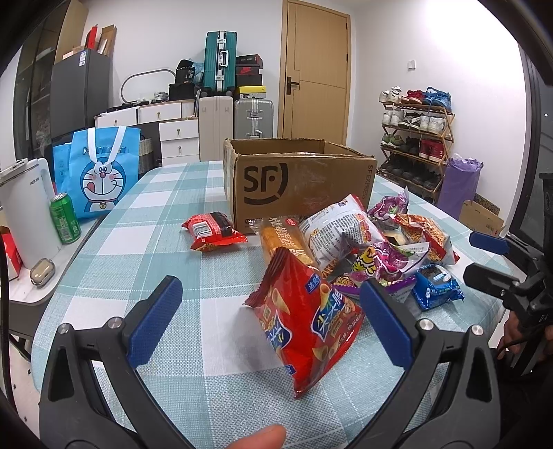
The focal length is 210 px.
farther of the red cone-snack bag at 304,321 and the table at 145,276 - the table
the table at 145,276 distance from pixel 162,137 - 2.181 m
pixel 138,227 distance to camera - 0.336 m
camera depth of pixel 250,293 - 0.224 m
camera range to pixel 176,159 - 2.100 m
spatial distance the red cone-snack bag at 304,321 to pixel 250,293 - 0.111 m
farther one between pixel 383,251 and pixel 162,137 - pixel 162,137
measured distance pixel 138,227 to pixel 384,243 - 0.388 m
